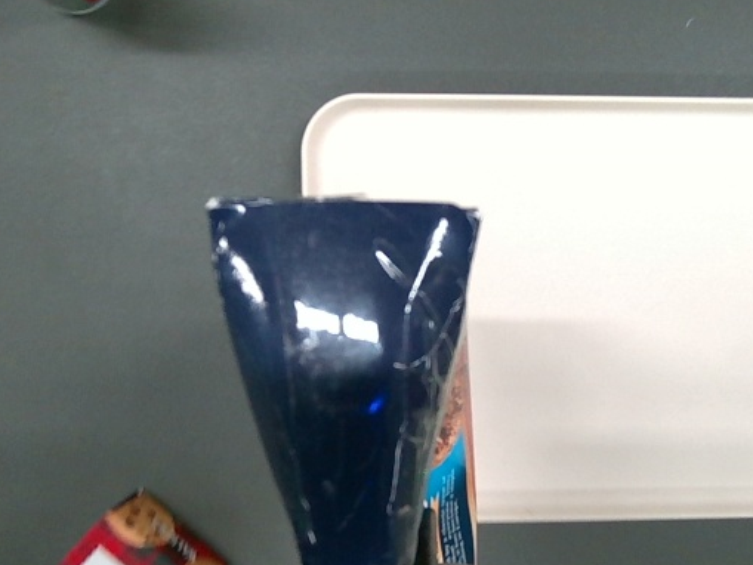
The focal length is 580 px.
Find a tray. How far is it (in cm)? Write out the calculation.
Pixel: (679, 317)
Edge pixels: (596, 98), (596, 518)
Apparent span = 518 - 98 = 420 px
Physical span ≈ 23.7 cm
Distance = focal length * physical span / apparent span = 580 * 23.7 / 420 = 32.7 cm
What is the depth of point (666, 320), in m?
0.325
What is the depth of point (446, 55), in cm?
29.9
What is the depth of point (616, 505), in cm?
33.9
